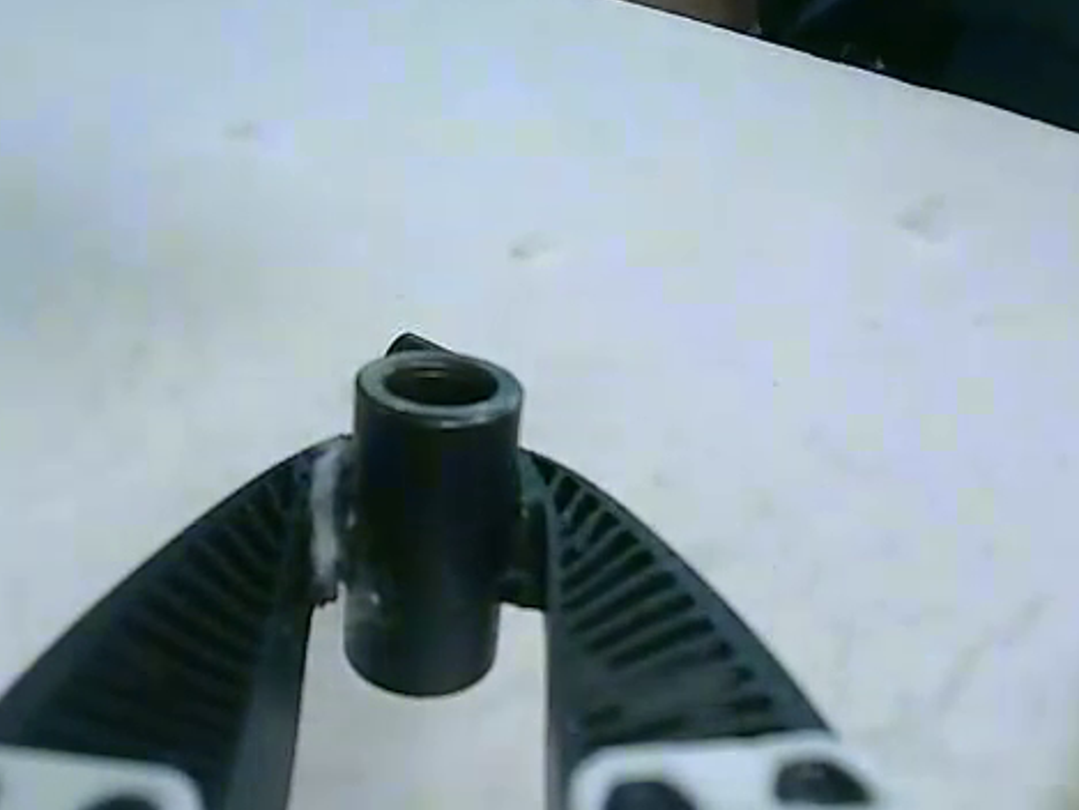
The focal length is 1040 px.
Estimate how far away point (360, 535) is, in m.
0.125
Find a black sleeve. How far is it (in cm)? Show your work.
Location: (433, 514)
Edges: (410, 696), (439, 347)
Size in the image = √((439 - 410)² + (696 - 347)²) = 350 px
Physical size ≈ 4.3 cm
Distance from the camera = focal length × physical size / size in the image = 1040 × 4.3 / 350 = 12.8 cm
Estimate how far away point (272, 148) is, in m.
0.400
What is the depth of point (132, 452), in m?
0.276
